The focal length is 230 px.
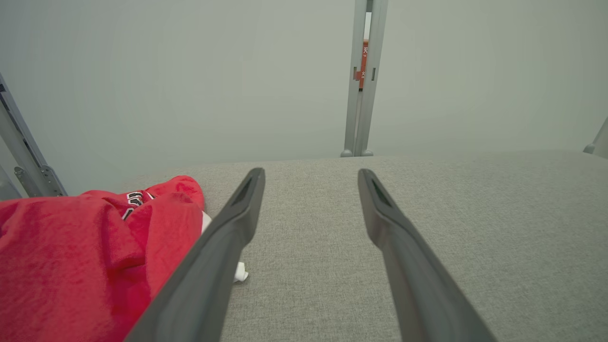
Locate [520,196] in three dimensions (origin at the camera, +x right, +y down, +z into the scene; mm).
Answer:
(322, 49, 335)

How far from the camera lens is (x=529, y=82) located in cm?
69.6

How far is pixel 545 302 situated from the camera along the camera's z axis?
200 millimetres

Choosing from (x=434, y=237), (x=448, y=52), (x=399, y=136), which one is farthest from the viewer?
(x=399, y=136)

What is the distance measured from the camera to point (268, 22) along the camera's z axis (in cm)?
58.5

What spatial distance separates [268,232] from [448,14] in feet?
2.34

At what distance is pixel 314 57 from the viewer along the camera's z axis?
0.63 metres

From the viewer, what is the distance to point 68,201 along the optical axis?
157mm

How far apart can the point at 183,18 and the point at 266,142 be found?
15.22 inches

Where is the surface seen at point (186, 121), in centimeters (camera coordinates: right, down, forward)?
(-35.0, -12.4, 68.6)

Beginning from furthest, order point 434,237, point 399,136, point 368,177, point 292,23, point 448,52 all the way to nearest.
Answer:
point 399,136 → point 448,52 → point 292,23 → point 434,237 → point 368,177

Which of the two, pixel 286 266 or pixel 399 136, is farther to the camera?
pixel 399 136

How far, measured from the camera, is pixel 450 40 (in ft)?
2.05

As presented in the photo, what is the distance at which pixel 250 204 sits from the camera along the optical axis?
0.08 metres

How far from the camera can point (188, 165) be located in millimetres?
751

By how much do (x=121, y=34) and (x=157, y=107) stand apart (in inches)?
7.64

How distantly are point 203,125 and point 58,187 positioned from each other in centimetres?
57.0

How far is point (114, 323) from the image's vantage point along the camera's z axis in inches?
5.39

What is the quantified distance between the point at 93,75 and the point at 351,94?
718mm

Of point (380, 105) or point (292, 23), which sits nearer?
point (292, 23)

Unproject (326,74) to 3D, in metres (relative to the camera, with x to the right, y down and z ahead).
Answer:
(0.061, -0.253, 0.655)

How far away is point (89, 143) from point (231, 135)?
0.44 metres

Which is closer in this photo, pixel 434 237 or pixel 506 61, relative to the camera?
pixel 434 237
